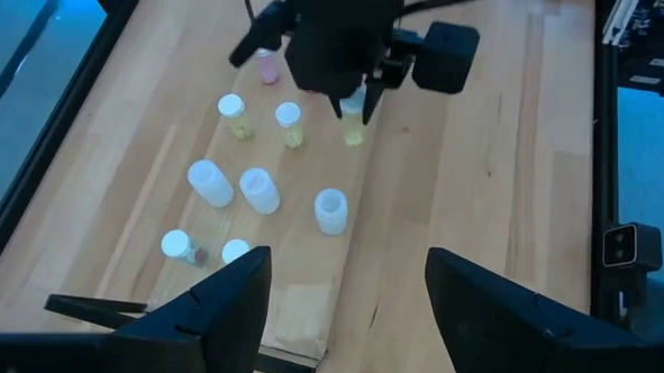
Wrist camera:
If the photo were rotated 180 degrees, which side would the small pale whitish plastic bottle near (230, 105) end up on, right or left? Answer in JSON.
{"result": "right"}
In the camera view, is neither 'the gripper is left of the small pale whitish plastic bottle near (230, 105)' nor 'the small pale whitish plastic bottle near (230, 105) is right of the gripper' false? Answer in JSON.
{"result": "no"}
